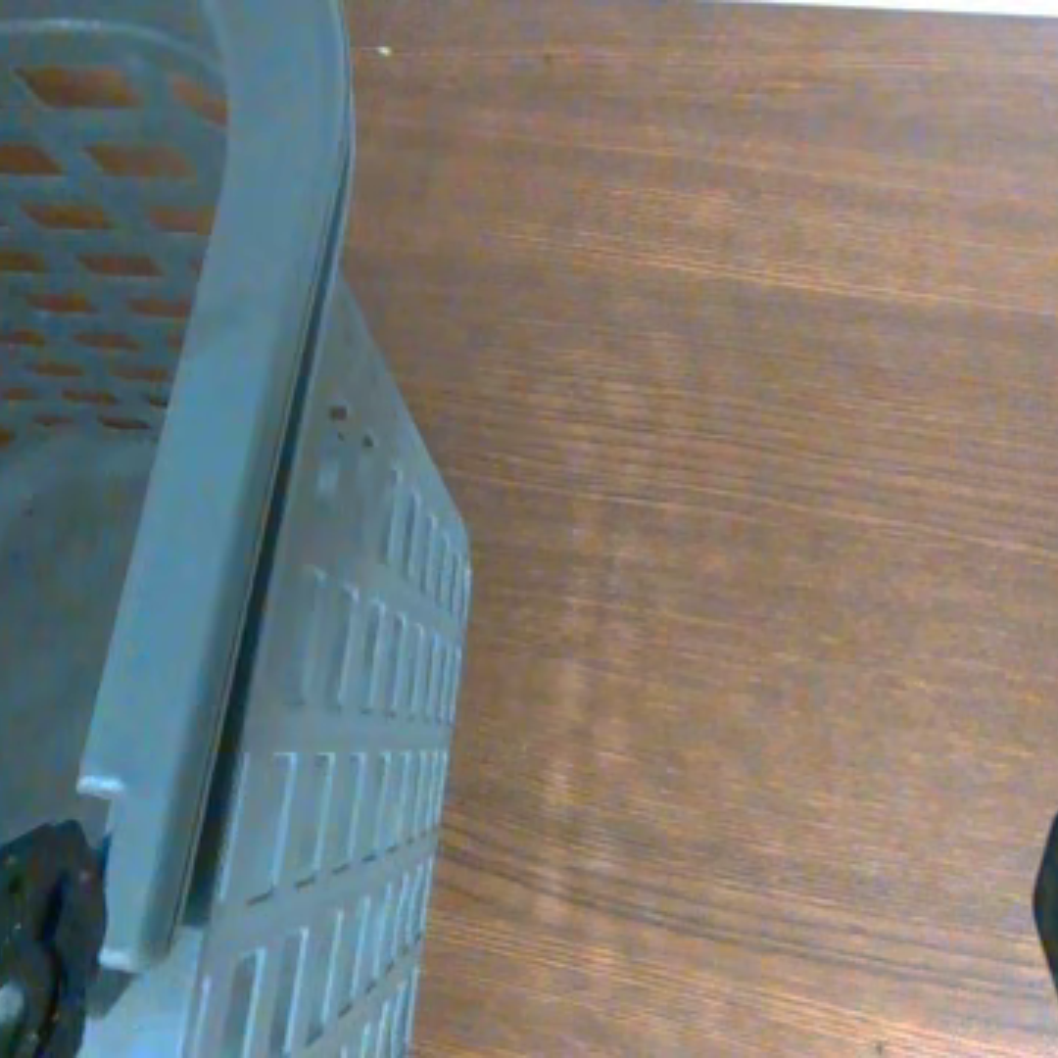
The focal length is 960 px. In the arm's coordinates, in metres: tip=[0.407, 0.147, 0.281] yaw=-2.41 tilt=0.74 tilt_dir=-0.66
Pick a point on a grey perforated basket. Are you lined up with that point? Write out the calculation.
Grey perforated basket: pixel (54, 542)
Going straight down, the gripper lands at: (695, 813)
Gap right in the picture ~ -0.262 m
Gap up in the picture ~ 0.106 m
Picture right, in the arm's axes = (cos(yaw), sin(yaw)) = (cos(-2.41), sin(-2.41)) = (-0.744, -0.668)
Picture up, in the arm's axes = (-sin(yaw), cos(yaw)) = (0.668, -0.744)
Move = gap right * picture right + gap up * picture up = -0.262 * (-0.744, -0.668) + 0.106 * (0.668, -0.744) = (0.266, 0.096) m
New position = tip + move = (0.407, 0.147) + (0.266, 0.096) = (0.673, 0.243) m
Distance to move = sqrt(0.266**2 + 0.096**2) = 0.283 m
Lined up (within 0.02 m)? 0.283 >= 0.02, so no
